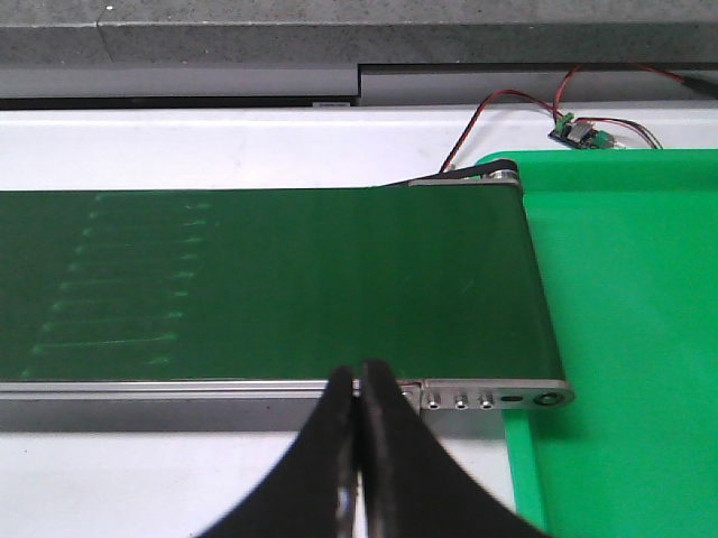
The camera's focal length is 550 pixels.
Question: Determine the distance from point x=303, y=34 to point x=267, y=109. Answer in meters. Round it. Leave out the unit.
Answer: 0.10

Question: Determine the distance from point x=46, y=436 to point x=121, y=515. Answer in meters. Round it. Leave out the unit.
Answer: 0.08

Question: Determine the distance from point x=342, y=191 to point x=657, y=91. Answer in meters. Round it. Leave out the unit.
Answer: 0.36

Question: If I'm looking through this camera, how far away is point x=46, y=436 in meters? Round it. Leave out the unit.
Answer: 0.35

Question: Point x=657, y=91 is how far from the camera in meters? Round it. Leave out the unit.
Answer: 0.55

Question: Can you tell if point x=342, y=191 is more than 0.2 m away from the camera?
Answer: Yes.

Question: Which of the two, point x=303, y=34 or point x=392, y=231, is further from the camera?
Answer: point x=303, y=34

